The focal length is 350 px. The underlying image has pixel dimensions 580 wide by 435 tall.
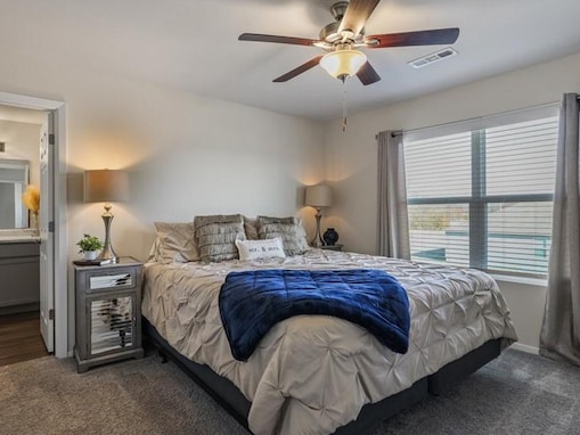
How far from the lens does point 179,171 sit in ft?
11.8

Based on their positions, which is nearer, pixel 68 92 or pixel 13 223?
pixel 68 92

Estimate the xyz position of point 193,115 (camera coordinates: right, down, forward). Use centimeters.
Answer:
(-104, -109, 370)

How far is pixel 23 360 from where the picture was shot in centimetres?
282

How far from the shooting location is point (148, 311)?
2.85 meters

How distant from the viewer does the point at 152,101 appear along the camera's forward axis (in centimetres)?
341

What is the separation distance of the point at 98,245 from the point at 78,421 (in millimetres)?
1343

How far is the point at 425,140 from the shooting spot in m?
3.96

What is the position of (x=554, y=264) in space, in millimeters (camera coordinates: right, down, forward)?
(2163, 387, 3003)

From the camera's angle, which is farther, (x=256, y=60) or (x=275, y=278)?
(x=256, y=60)

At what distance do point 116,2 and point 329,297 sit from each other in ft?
6.98

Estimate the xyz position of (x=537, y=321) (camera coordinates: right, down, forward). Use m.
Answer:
(2.14, 0.91, 3.18)

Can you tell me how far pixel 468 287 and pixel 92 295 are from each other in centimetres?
270

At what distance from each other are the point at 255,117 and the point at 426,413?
341cm

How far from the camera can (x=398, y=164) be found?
4.09 m

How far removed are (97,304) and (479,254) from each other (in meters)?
3.50

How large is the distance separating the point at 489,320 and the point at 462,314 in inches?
15.5

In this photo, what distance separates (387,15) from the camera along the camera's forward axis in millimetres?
2303

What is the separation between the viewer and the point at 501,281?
3.38 meters

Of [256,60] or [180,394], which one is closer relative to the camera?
[180,394]

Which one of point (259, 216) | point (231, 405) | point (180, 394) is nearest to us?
point (231, 405)

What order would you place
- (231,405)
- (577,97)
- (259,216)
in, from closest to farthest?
1. (231,405)
2. (577,97)
3. (259,216)

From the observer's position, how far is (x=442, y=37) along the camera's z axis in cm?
200
